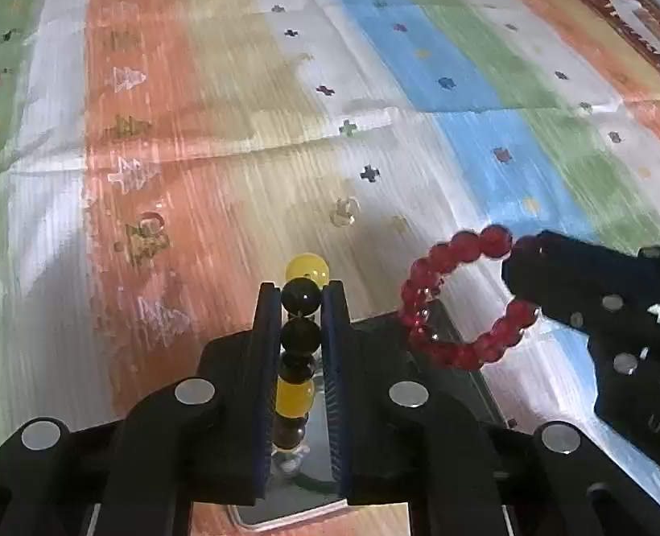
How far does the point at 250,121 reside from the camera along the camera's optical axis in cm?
41.9

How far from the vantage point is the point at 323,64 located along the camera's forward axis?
18.94 inches

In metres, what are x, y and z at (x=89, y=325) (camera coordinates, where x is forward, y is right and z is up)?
(0.291, -0.152, -0.042)

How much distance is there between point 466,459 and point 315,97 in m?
0.422

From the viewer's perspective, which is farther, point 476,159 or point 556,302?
point 476,159

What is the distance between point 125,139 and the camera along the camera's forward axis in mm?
386

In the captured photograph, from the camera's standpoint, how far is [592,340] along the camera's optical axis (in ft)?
0.421

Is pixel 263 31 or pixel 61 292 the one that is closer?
pixel 61 292

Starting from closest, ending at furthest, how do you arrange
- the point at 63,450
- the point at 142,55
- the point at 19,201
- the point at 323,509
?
the point at 63,450 → the point at 323,509 → the point at 19,201 → the point at 142,55

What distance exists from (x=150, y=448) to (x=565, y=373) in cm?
32.5

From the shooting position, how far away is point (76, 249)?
32.0 cm

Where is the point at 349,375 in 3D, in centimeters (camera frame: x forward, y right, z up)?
(8.9, 0.4, -2.0)

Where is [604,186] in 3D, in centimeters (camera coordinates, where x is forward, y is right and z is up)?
(45.2, 28.6, 7.3)

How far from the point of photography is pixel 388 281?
1.165 ft

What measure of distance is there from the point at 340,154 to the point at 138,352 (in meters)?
0.232

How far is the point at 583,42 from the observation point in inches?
24.83

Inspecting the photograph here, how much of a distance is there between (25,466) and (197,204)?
0.321 metres

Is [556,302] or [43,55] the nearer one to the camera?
[556,302]

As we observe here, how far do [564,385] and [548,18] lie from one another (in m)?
0.605

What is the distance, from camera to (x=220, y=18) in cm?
50.3

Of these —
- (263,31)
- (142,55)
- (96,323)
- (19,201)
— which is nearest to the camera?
(96,323)

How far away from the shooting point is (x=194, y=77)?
1.452 feet

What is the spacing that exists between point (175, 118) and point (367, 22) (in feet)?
0.926
